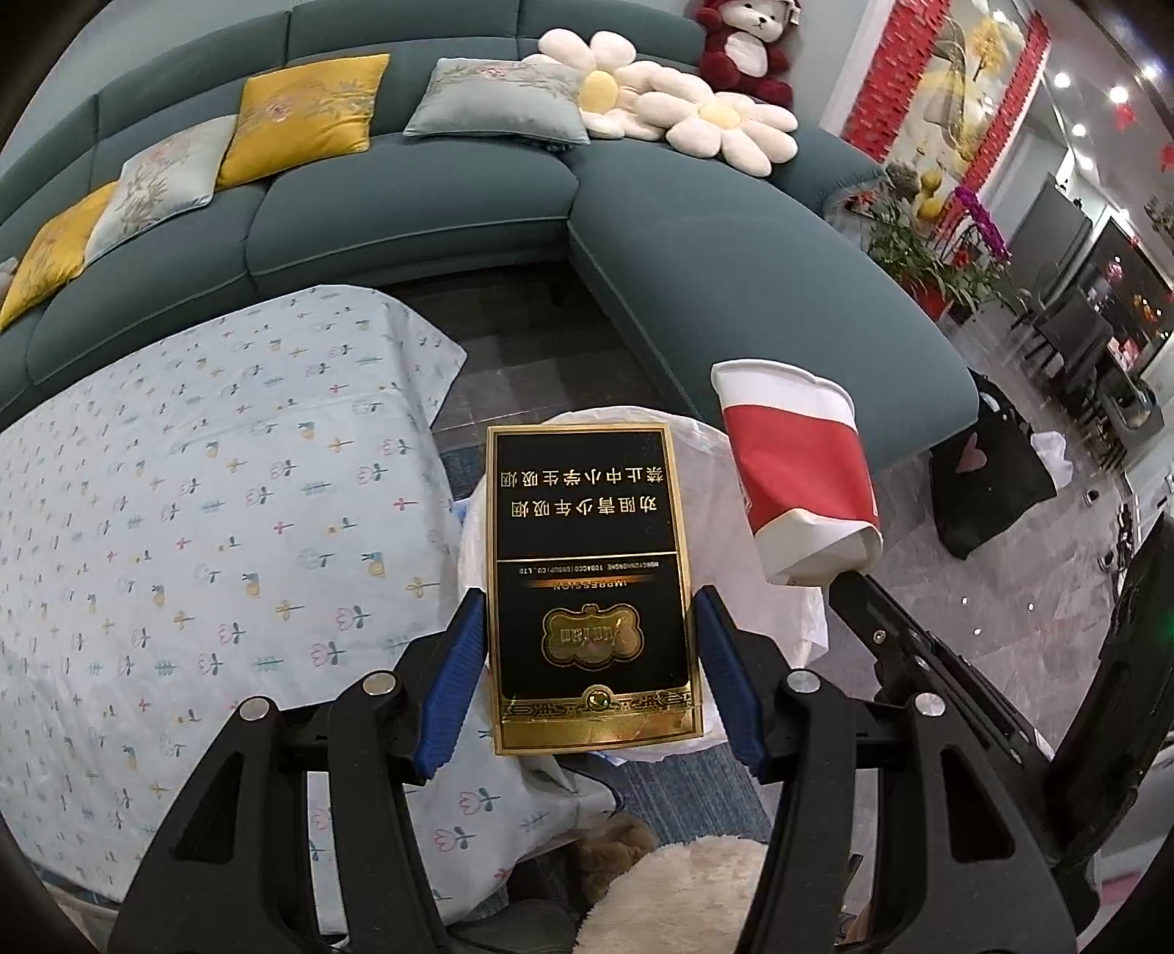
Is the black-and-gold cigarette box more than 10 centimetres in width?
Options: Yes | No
No
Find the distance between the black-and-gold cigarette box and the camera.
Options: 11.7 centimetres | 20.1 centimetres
11.7 centimetres
